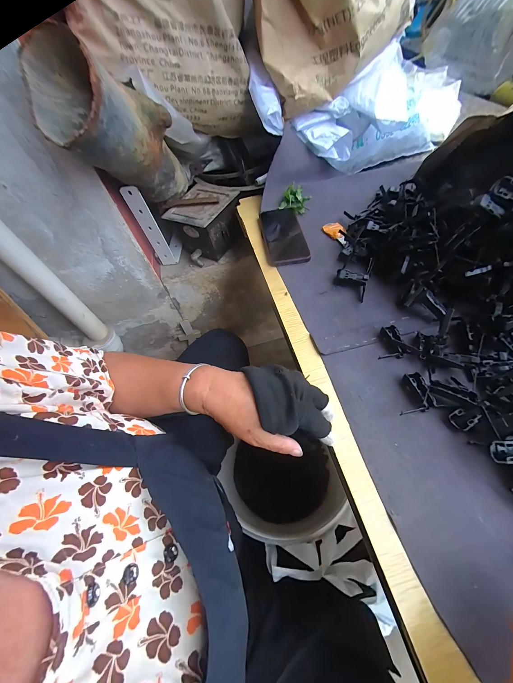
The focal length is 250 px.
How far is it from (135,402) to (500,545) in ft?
1.305

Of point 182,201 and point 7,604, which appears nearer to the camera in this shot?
point 7,604

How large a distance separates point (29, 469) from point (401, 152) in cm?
105.4

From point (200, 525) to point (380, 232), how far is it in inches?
19.79

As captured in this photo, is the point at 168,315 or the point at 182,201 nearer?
the point at 182,201

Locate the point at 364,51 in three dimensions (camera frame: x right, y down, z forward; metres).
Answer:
(0.204, -0.551, 0.491)

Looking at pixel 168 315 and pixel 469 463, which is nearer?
pixel 469 463

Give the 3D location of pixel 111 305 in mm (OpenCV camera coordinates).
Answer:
(-376, -92, 653)

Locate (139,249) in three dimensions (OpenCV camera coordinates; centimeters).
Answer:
(-25.8, -20.2, 55.7)

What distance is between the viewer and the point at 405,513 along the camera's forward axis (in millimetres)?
258

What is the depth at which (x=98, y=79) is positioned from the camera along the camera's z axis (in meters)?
0.292

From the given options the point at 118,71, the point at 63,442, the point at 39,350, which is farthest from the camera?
the point at 118,71

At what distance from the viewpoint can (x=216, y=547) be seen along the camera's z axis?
21.8 cm

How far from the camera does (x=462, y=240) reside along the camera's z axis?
1.164 feet

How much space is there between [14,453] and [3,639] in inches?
3.63

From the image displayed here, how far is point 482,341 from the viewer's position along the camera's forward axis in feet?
1.079

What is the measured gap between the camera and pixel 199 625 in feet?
0.629

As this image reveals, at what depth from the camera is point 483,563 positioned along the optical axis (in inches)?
9.14

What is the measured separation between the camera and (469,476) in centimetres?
27.4

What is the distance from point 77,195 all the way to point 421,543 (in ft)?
2.222

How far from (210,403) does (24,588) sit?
16.6 centimetres

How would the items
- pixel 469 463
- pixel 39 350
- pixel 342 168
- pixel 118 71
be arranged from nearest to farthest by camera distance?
pixel 39 350 < pixel 469 463 < pixel 118 71 < pixel 342 168

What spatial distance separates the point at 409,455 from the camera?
0.951ft
